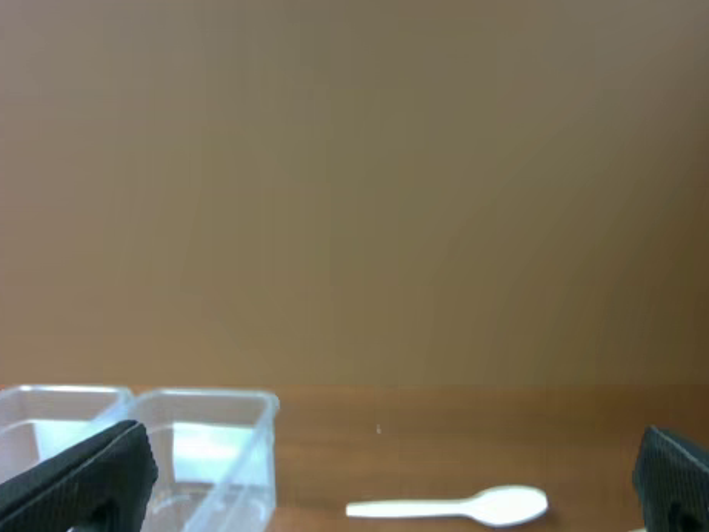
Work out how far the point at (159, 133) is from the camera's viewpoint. 0.610 meters
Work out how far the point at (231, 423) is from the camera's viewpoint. 0.444 meters
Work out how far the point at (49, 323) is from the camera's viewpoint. 0.704 meters
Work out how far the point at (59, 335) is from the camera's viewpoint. 0.707 meters
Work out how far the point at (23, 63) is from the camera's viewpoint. 0.613 meters
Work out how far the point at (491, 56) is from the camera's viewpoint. 0.528 meters
